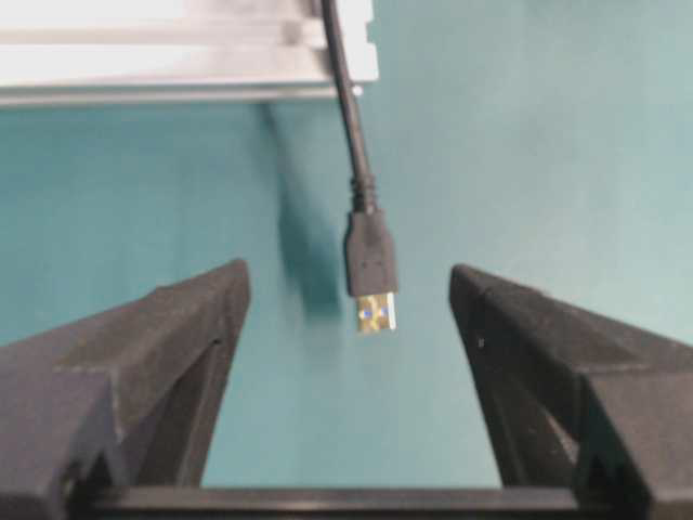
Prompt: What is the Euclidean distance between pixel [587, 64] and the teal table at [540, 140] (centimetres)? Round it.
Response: 4 centimetres

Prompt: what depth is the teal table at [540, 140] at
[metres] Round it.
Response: 0.27 metres

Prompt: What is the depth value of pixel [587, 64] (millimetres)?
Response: 278 millimetres

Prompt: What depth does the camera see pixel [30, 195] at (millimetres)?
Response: 226 millimetres

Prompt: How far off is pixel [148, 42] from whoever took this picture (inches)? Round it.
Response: 8 inches

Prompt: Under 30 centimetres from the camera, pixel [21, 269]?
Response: Yep

